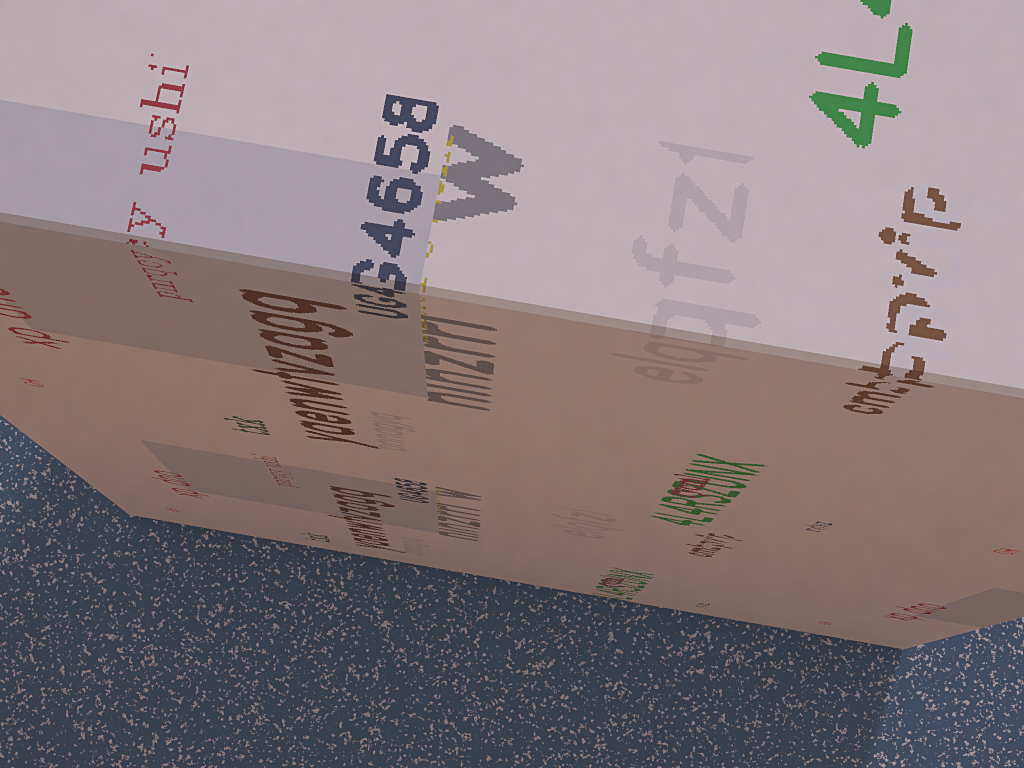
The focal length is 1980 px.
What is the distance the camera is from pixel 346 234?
8.13 inches

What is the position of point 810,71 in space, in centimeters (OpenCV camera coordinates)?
(3.2, -3.3, 21.1)

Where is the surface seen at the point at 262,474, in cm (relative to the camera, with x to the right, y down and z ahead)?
(-4.7, 1.7, 37.1)

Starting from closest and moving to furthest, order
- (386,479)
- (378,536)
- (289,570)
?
(386,479) < (378,536) < (289,570)

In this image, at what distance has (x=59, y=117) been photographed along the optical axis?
0.683 ft

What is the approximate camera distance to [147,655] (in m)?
0.48

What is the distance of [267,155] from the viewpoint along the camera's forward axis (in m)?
0.21

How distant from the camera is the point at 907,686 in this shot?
488 millimetres

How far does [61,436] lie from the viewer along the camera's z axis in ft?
1.20

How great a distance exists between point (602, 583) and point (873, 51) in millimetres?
260

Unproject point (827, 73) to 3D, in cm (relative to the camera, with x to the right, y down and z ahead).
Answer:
(3.4, -3.3, 21.1)

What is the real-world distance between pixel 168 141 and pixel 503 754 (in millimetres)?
300

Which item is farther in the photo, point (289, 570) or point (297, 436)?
point (289, 570)

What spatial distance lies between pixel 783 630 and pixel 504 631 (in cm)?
6.9

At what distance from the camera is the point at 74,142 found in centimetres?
20.8

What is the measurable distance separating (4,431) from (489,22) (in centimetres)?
31.3

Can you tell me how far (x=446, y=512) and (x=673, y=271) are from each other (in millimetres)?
179

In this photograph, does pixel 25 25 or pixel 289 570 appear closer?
pixel 25 25

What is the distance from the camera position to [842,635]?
18.95 inches

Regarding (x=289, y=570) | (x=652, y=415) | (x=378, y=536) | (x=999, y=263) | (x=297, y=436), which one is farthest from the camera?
(x=289, y=570)

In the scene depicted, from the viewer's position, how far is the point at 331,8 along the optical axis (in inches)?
8.32

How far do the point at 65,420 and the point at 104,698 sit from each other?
156 mm

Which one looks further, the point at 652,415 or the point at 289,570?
the point at 289,570
